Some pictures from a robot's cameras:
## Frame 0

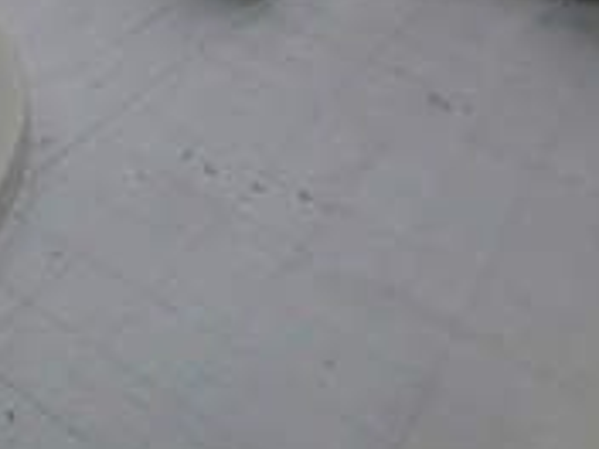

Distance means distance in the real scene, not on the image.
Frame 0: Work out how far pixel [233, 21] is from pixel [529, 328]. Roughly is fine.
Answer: 16 cm
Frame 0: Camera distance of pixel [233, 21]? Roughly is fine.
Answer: 29 cm
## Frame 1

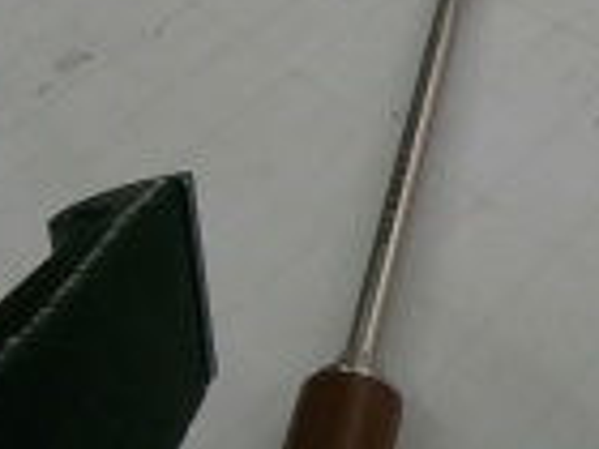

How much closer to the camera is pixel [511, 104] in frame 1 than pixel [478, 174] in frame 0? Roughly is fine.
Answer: 5 cm
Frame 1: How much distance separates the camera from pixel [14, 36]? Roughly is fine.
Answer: 25 cm
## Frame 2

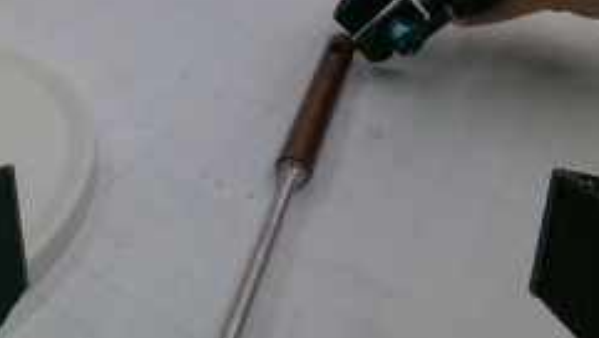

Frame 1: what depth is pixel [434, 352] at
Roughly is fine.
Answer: 16 cm
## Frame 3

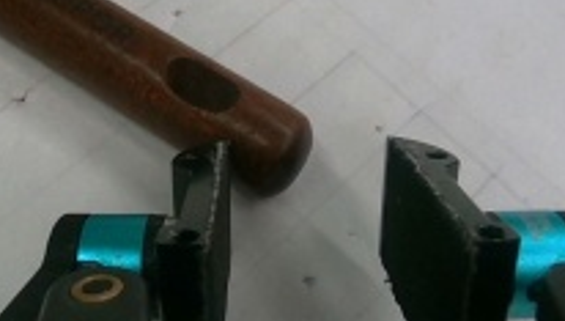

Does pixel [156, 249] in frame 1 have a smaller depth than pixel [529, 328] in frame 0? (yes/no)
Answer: Yes
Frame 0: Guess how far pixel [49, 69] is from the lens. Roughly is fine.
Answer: 25 cm
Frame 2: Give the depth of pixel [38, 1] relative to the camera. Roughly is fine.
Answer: 35 cm
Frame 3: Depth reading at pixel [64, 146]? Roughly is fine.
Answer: 12 cm
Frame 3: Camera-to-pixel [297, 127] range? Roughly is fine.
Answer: 11 cm
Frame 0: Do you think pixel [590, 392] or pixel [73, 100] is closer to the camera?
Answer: Pixel [590, 392]
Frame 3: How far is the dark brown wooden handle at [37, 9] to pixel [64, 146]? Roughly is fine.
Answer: 3 cm
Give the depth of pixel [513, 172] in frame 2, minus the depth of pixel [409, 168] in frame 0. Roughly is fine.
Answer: 4 cm
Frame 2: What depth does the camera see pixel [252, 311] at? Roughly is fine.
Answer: 20 cm
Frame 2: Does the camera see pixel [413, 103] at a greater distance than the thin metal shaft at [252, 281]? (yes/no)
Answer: Yes
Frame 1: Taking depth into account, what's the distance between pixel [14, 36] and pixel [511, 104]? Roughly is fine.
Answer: 13 cm
